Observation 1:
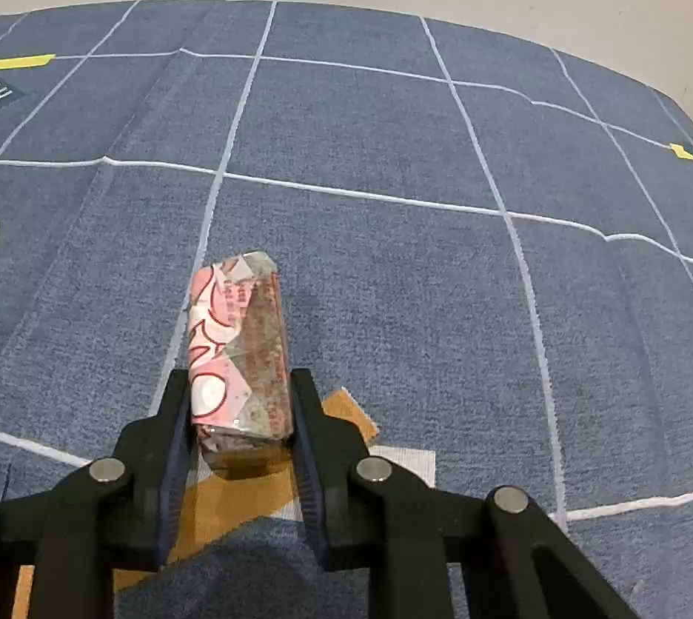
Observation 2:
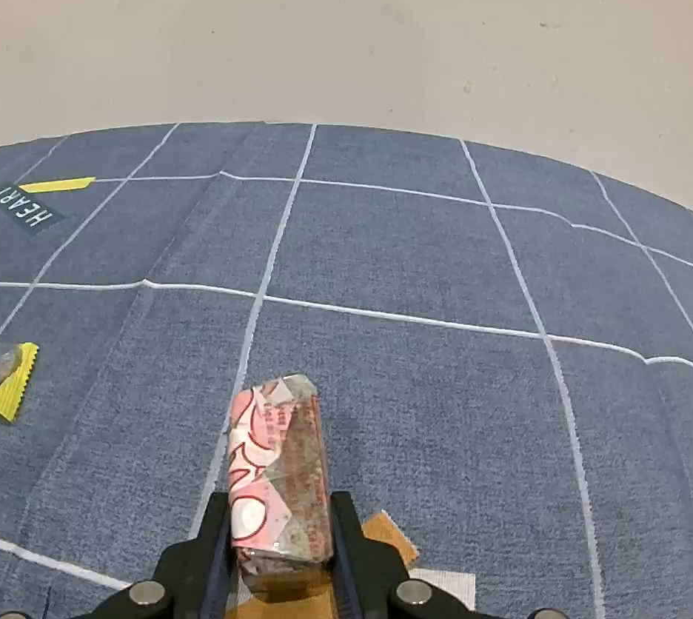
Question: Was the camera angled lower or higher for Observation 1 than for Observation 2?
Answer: lower

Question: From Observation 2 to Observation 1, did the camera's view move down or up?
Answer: down

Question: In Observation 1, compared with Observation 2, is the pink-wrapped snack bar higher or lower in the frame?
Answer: higher

